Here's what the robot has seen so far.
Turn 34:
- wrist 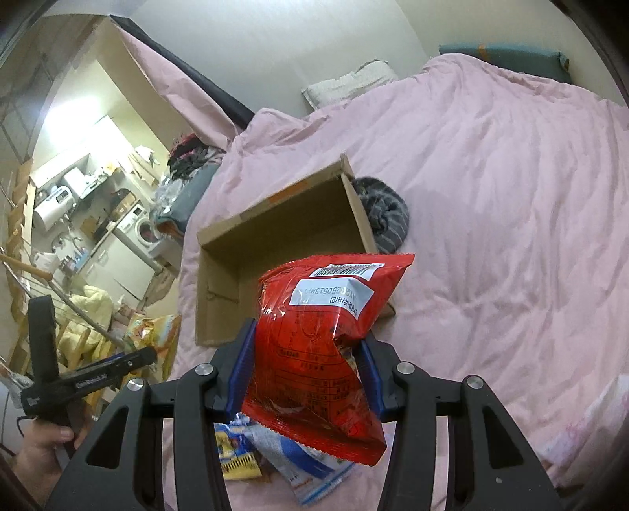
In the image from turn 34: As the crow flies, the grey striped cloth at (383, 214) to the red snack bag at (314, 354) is 324 mm.
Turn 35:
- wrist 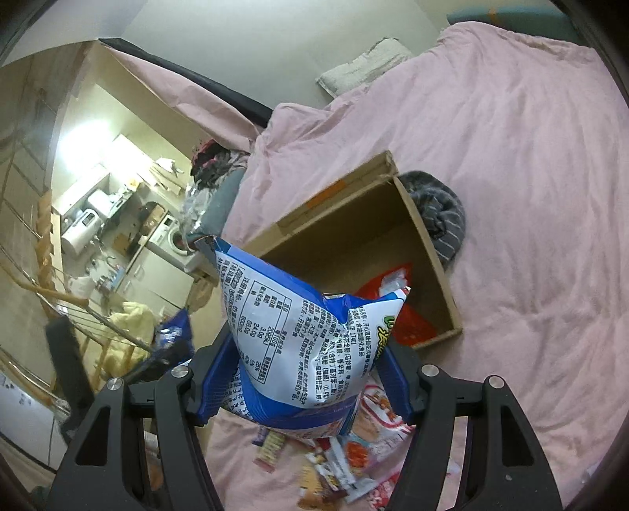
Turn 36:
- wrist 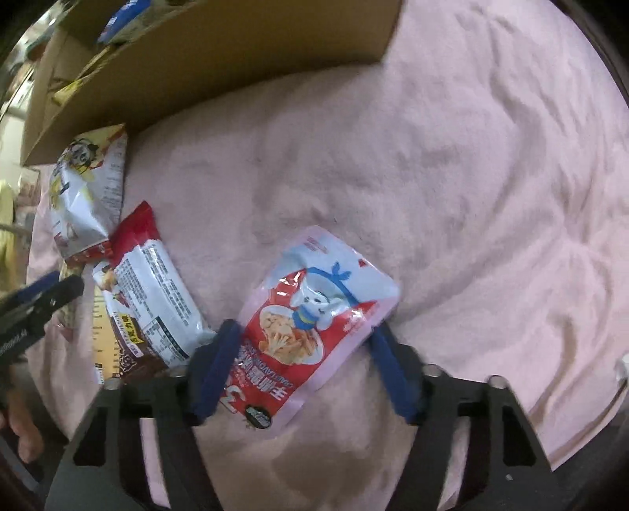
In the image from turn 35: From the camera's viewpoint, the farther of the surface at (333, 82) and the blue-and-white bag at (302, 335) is the surface at (333, 82).
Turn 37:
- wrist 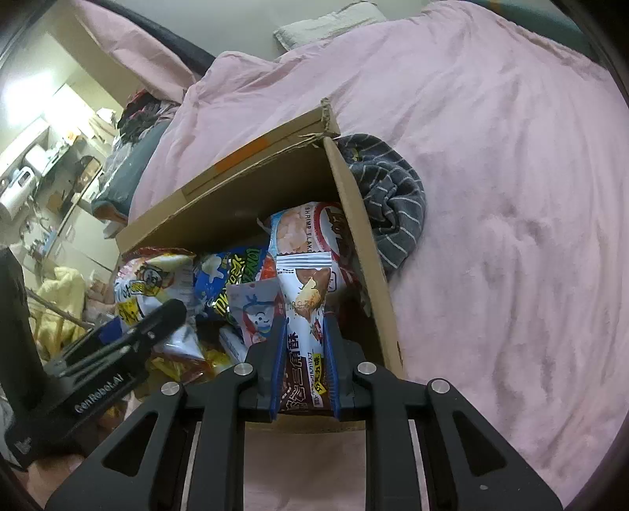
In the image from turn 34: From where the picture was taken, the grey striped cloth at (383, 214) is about 371 mm away.
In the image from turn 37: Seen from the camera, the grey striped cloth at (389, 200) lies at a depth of 223 mm.
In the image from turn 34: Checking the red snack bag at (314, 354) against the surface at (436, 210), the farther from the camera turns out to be the surface at (436, 210).
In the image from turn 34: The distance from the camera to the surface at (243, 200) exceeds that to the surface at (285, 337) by 639 mm.
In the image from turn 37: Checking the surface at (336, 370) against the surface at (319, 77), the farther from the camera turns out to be the surface at (319, 77).
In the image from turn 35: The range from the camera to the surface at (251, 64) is 1171 mm.
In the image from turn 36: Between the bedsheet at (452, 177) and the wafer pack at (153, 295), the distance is 158 mm.
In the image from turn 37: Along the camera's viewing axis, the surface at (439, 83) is 304 mm out.
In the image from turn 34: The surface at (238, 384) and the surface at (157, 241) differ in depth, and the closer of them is the surface at (238, 384).
